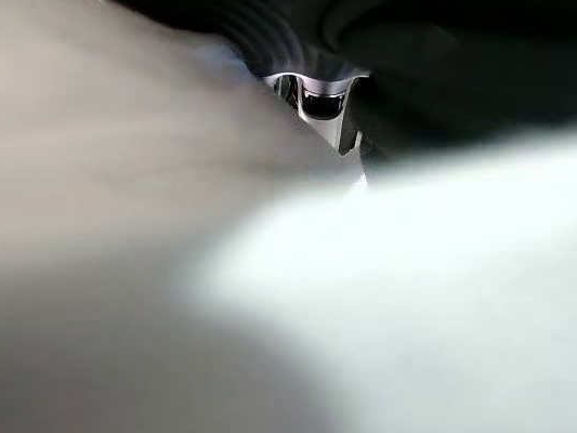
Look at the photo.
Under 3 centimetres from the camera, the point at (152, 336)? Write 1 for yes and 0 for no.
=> 0
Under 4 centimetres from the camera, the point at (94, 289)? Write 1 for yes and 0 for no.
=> 0
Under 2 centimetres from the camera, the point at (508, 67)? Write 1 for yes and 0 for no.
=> 0
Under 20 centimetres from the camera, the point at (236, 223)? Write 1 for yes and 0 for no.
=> 1
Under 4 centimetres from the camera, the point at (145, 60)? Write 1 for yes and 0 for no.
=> 0
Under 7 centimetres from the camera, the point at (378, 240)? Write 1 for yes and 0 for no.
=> 0
